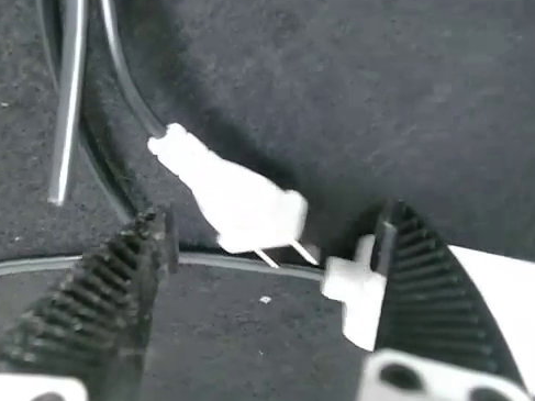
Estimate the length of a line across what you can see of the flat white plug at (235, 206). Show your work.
Actual size ≈ 4.9 cm
Edges: (162, 164), (311, 250)
Size in the image = √((311 - 162)² + (250 - 164)²) = 172 px
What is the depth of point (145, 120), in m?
0.123
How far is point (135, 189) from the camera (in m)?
0.139
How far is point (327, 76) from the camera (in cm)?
11.7
